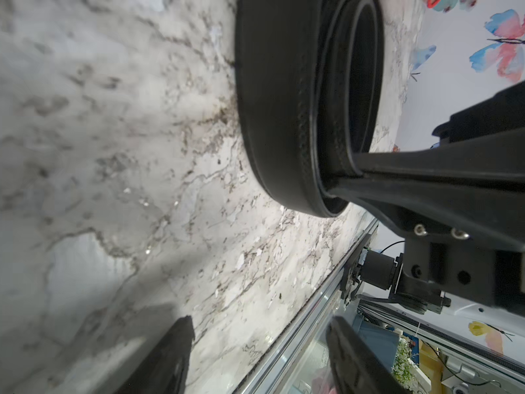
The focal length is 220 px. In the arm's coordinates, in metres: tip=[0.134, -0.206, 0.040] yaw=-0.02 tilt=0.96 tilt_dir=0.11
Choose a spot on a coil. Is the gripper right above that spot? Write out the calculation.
Coil: pixel (273, 119)
Going straight down, the gripper lands at: (209, 295)
Error right in the picture ≈ 0.023 m
Error up in the picture ≈ 0.078 m
Picture right, in the arm's axes = (cos(yaw), sin(yaw)) = (cos(-0.02), sin(-0.02)) = (1.000, -0.020)
Picture up, in the arm's axes = (-sin(yaw), cos(yaw)) = (0.020, 1.000)
Move = error right · picture right + error up · picture up = 0.023 · (1.000, -0.020) + 0.078 · (0.020, 1.000) = (0.025, 0.078) m
New position = tip + move = (0.134, -0.206) + (0.025, 0.078) = (0.159, -0.128) m
Distance to move = √(0.025² + 0.078²) = 0.082 m
Lined up (within 0.02 m)? 0.082 ≥ 0.02, so no
